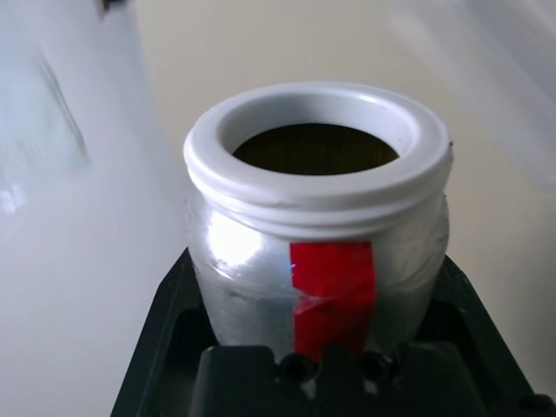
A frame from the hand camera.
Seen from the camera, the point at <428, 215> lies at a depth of 3 inches.
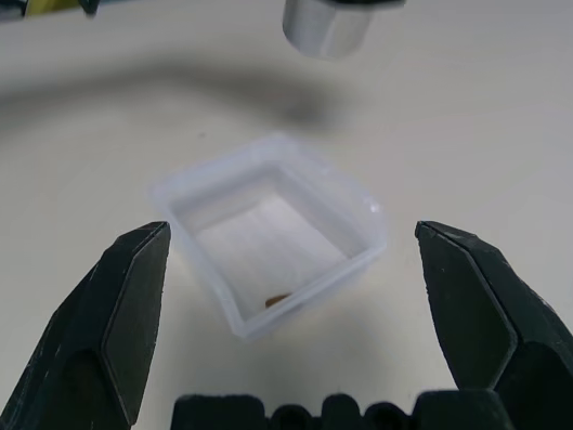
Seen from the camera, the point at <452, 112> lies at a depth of 14 inches.
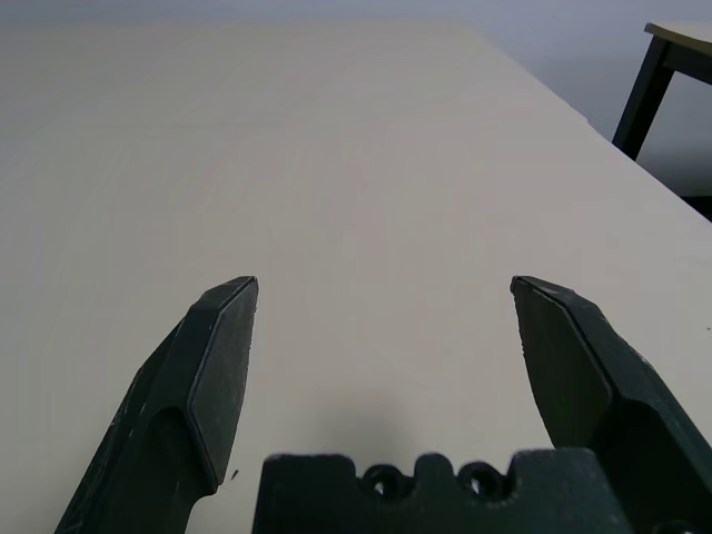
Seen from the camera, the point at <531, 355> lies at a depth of 4 inches.
